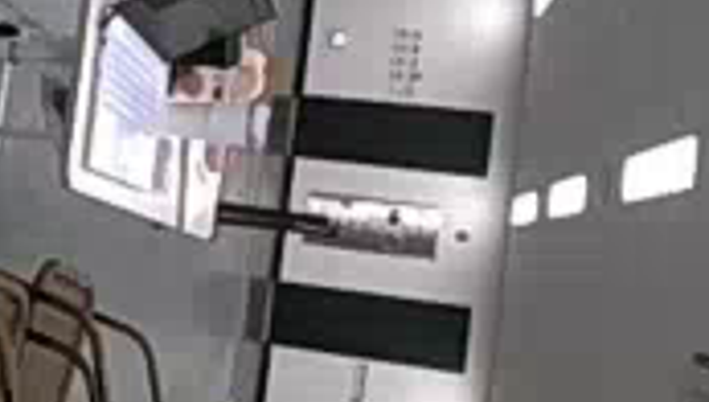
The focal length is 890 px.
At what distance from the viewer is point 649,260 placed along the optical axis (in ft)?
18.639

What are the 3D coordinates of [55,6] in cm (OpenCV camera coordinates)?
(-102.9, -67.4, 292.9)

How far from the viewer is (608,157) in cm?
680.6

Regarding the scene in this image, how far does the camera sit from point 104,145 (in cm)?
129.9

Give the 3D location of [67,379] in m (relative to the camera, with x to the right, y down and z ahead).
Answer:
(-0.692, 0.434, 2.070)

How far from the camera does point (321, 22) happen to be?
977.4cm

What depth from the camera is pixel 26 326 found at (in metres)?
1.778

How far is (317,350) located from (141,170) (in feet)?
29.707

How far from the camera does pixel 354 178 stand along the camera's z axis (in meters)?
10.011

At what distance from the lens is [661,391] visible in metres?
5.186

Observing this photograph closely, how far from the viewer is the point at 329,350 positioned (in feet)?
34.182

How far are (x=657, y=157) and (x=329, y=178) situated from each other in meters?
4.740

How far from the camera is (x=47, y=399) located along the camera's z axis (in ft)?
6.667

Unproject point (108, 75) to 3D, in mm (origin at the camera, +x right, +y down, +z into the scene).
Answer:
(-365, -186, 1277)
